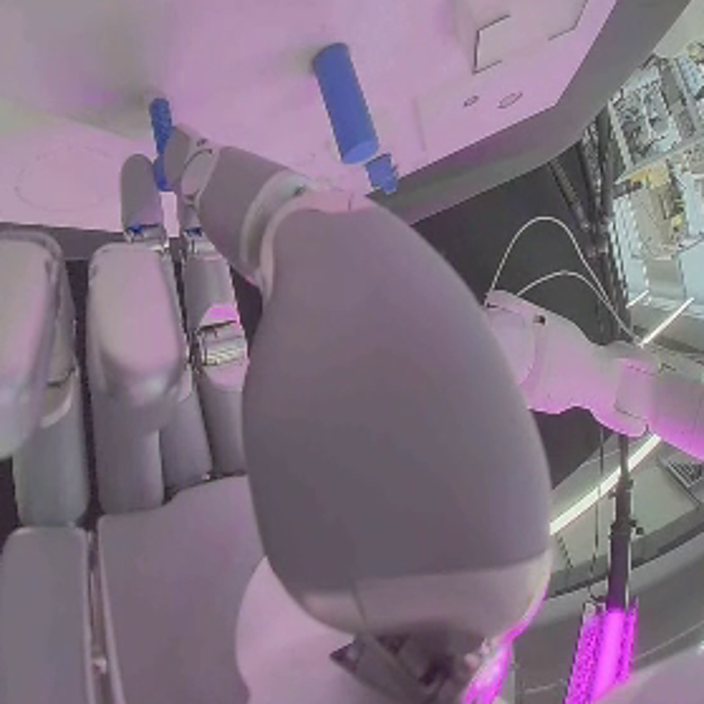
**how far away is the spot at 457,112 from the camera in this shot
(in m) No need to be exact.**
0.23 m.

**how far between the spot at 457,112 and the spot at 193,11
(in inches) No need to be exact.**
8 in.

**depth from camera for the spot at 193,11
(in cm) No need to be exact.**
8 cm.

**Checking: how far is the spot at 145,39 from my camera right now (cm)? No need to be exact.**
8 cm.

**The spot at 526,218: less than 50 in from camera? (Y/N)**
Y.

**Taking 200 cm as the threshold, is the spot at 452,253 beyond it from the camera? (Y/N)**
N.

